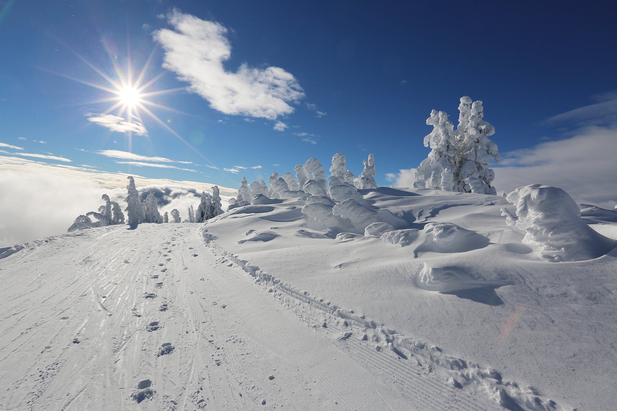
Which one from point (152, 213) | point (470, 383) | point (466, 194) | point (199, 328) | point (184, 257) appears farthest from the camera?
point (152, 213)

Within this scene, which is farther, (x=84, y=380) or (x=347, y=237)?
(x=347, y=237)

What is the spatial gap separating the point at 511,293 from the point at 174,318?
22.6 feet

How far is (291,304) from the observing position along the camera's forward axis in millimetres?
5527

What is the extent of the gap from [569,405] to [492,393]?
77cm

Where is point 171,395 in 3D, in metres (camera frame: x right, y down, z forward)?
(-1.89, 2.61, 3.18)

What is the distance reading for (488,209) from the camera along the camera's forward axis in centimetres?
1138

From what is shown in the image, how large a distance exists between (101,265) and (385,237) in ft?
34.5

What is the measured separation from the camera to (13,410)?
2891 mm

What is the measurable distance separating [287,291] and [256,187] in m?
38.6

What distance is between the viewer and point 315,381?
135 inches

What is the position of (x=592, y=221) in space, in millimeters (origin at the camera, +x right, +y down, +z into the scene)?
(9776, 536, 7945)

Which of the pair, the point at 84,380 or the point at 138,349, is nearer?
the point at 84,380

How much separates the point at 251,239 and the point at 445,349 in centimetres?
948

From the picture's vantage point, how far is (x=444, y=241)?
6.91 metres

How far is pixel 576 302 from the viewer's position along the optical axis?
4.01 m

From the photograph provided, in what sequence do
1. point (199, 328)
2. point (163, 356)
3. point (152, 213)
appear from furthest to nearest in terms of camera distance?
point (152, 213) > point (199, 328) > point (163, 356)

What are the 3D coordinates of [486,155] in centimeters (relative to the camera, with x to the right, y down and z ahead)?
(1784, -504, 2320)

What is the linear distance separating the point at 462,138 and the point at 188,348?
30.1 meters

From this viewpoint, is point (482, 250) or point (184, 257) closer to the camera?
point (482, 250)

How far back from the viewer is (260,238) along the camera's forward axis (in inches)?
459

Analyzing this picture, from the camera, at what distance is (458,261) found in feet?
17.9

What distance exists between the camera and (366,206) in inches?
645
